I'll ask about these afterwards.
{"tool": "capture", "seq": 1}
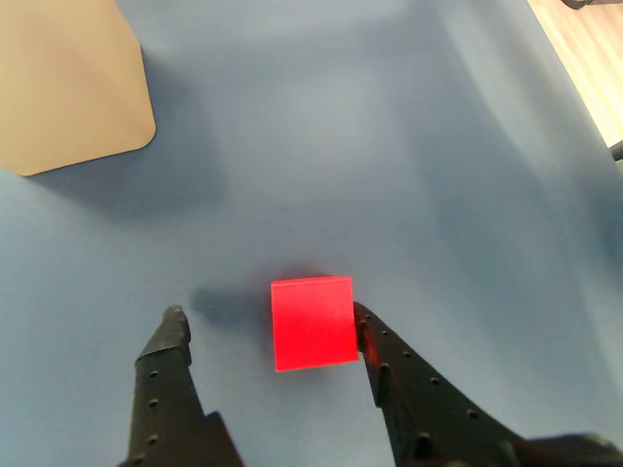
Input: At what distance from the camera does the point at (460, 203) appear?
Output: Approx. 19.8 cm
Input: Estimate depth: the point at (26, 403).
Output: Approx. 15.1 cm
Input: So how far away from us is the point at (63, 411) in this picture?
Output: Approx. 15.5 cm
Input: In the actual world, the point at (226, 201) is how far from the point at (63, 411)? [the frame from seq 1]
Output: Approx. 11.9 cm
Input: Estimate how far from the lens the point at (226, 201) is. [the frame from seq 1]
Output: Approx. 17.9 cm
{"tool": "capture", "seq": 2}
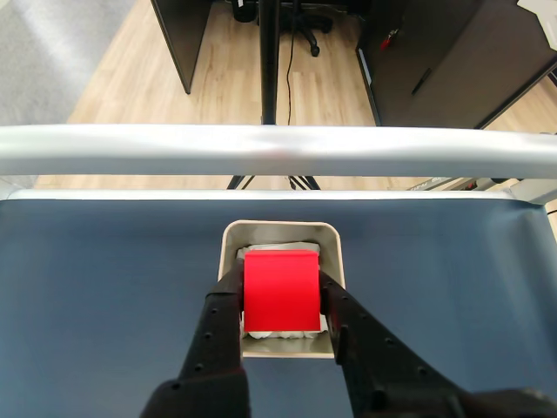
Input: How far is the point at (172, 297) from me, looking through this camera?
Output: Approx. 25.0 cm
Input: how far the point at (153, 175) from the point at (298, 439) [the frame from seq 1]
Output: Approx. 12.6 cm
